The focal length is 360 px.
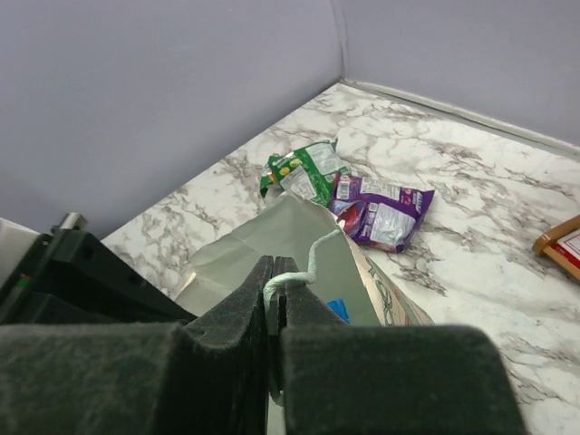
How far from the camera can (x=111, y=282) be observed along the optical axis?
19.8cm

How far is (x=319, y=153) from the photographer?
1.960 feet

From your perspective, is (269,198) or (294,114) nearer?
(269,198)

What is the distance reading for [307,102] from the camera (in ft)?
2.870

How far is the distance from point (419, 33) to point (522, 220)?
16.43 inches

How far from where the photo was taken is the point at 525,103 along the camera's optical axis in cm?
61.0

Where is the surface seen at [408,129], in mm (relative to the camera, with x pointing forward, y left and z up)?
(709, -232, 179)

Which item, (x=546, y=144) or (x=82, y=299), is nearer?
(x=82, y=299)

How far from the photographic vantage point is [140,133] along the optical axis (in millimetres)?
702

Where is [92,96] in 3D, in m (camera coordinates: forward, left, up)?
(0.621, 0.350, 0.216)

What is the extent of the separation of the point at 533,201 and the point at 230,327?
1.910ft

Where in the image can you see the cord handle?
[311,275]

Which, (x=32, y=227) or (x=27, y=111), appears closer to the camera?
(x=27, y=111)

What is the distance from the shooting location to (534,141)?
609mm

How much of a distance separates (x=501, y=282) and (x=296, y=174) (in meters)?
0.333

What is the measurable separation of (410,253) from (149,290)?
0.396m

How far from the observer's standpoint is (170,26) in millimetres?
642

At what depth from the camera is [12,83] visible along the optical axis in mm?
548
